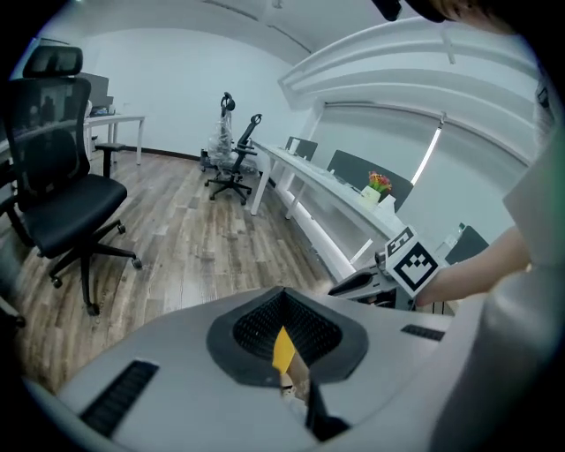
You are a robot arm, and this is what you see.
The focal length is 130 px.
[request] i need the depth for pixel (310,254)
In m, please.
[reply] 1.354
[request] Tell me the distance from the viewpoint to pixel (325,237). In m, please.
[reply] 1.618
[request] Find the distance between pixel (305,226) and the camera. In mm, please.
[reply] 1721
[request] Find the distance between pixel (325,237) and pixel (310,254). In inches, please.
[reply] 15.5
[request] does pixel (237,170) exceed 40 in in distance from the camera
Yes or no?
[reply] yes
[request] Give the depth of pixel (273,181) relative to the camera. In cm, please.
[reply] 271.0
